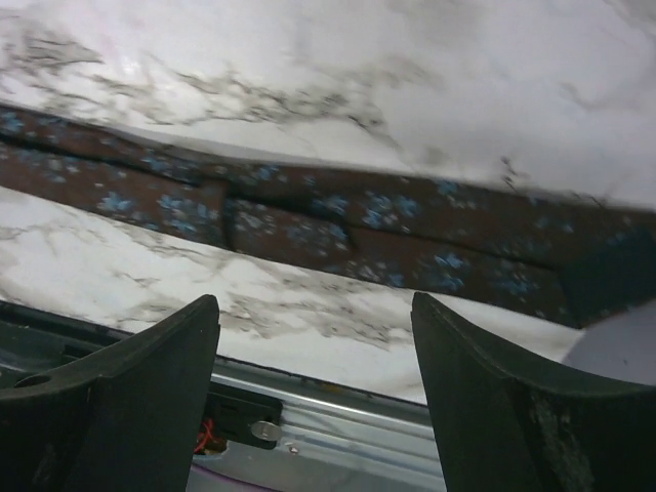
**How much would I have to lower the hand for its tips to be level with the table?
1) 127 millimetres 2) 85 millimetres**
2

